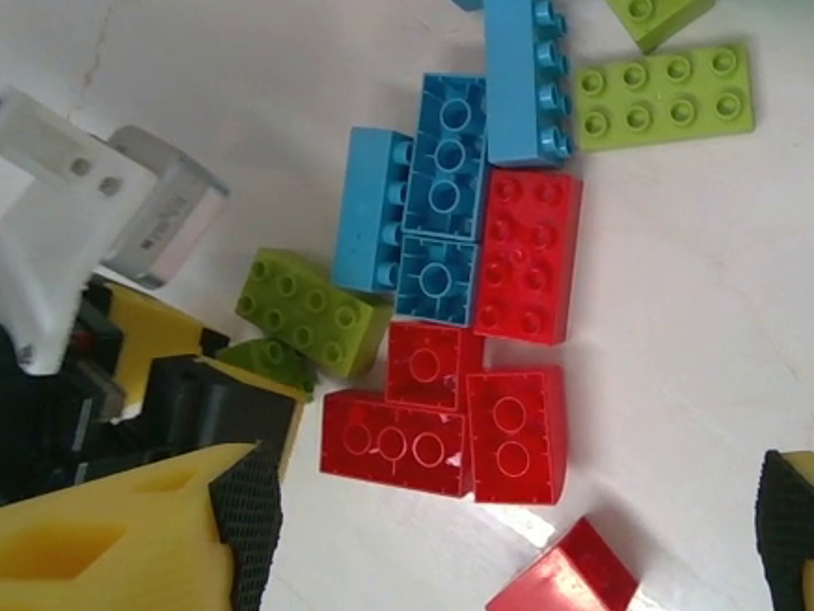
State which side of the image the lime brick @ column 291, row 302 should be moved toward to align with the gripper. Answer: right
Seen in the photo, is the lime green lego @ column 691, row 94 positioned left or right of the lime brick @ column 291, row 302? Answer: right
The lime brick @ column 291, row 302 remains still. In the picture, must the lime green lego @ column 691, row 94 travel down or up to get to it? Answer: down
